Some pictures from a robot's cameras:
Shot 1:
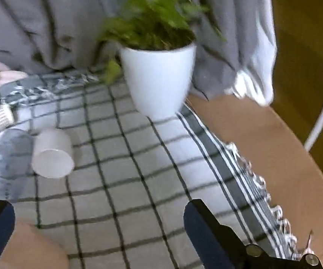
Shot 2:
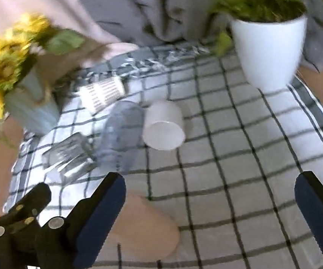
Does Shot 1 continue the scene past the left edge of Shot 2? no
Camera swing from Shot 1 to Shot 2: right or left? left
